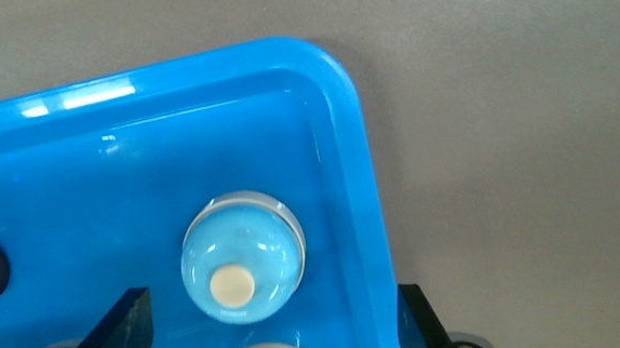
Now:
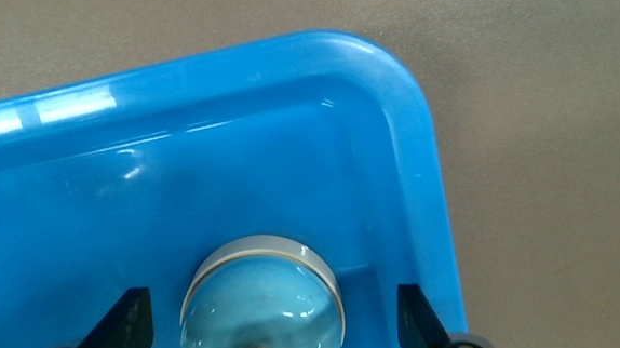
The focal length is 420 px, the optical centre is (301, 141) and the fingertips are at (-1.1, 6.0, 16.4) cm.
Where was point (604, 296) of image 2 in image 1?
[513, 243]
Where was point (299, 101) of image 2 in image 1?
[270, 89]
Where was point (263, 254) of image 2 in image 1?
[243, 202]
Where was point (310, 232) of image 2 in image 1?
[281, 190]
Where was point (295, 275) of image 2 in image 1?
[267, 218]
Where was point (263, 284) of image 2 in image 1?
[242, 222]
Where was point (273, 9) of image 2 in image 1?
[251, 20]
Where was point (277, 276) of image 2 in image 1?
[253, 217]
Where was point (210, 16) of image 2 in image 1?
[205, 26]
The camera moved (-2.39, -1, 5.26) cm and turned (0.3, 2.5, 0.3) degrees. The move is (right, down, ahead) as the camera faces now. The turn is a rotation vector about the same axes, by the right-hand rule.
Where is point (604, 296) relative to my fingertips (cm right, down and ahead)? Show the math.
Same point in image 1: (513, 243)
Lens distortion: small
Corrected for the turn = (513, 243) rotated by (-0.3, -2.5, -0.3) degrees = (491, 242)
Parallax in x = 491 - 604 = -113 px
Pixels from centre = 491 - 301 = 190 px
Depth = (focal length × move right - pixels from centre × move ahead) / parallax = (420 × (-2.39) - 190 × 5.26) / (-113) = (-1003.8 - 999.4) / (-113) = -2003.2 / (-113) = 17.7 cm
Right of the camera ≈ 12.9 cm
Down from the camera ≈ 6.7 cm
From the fingertips = (right, down, depth) - fingertips = (12.9, 6.7, 17.7) - (-1.1, 6.0, 16.4) = (14.0, 0.7, 1.3) cm
Between the fingers? no
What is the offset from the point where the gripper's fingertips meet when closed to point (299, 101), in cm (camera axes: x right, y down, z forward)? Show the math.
Same point in image 1: (270, 89)
Lens distortion: small
Corrected for the turn = (270, 89) rotated by (-0.3, -2.5, -0.3) degrees = (251, 91)
Parallax in x = 251 - 299 = -48 px
Pixels from centre = 251 - 301 = -50 px
Depth = (focal length × move right - pixels from centre × move ahead) / parallax = (420 × (-2.39) - (-50) × 5.26) / (-48) = (-1003.8 - (-263)) / (-48) = -740.8 / (-48) = 15.4 cm
Right of the camera = (x - centre x) × depth / focal length = (299 - 301) × 15.4 / 420 = -0.1 cm
Down from the camera = (y - centre y) × depth / focal length = (101 - 141) × 15.4 / 420 = -1.5 cm
From the fingertips = (right, down, depth) - fingertips = (-0.1, -1.5, 15.4) - (-1.1, 6.0, 16.4) = (1.0, -7.5, -1.0) cm
Between the fingers? no
